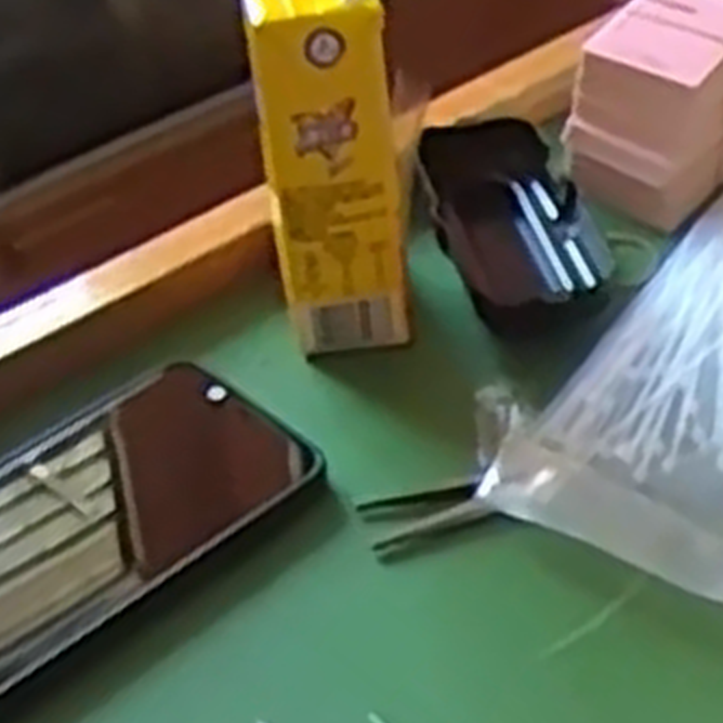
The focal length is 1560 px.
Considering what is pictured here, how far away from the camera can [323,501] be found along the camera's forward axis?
1.599ft

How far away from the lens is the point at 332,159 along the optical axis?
48.9 cm

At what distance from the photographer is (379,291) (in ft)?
1.718

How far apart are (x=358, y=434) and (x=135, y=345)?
0.291 ft

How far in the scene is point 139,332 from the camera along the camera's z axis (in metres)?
0.553

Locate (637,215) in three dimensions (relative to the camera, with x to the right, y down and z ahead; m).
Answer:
(0.105, -0.056, 0.586)

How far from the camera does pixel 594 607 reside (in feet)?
1.480

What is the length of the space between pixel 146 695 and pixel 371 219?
6.46 inches

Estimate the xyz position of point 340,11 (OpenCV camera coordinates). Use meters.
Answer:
(-0.006, -0.103, 0.459)

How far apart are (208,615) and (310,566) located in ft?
0.111

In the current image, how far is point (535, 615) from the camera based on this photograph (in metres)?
0.454

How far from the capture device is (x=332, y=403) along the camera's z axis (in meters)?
0.528

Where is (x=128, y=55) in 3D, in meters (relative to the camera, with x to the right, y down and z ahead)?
(-0.219, -0.291, 1.507)

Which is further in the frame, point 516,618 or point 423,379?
point 423,379

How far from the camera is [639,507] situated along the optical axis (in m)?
0.467

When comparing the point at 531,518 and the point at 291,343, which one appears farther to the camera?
the point at 291,343

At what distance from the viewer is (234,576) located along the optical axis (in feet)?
1.541

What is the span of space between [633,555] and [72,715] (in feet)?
0.533

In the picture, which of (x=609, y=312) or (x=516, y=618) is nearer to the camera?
(x=516, y=618)
